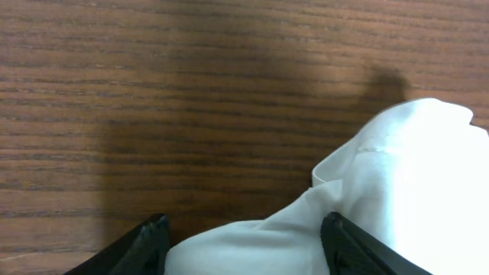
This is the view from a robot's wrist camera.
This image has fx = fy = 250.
For alignment with the white cloth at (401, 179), is a rightward move of the end effector required?
yes

Is the white cloth higher or lower than the gripper's aim point in the wrist camera, and by what distance in millimetres? No need to be exact.
16 millimeters up relative to the gripper axis.

